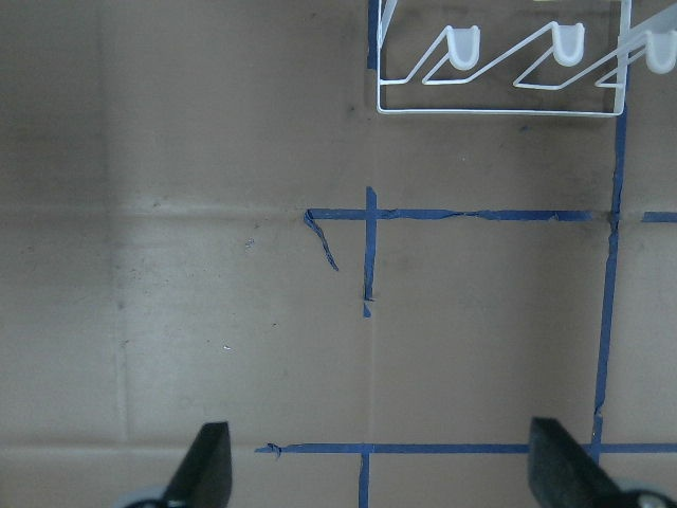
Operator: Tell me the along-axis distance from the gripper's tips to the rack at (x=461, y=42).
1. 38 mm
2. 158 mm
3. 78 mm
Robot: 2
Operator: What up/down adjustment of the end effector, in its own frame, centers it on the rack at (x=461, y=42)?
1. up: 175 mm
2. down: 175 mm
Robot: 1
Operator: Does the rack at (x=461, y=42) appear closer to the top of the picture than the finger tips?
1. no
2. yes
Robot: 2
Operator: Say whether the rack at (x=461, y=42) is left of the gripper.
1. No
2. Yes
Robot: 1
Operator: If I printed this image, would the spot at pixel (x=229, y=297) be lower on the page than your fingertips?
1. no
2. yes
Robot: 1
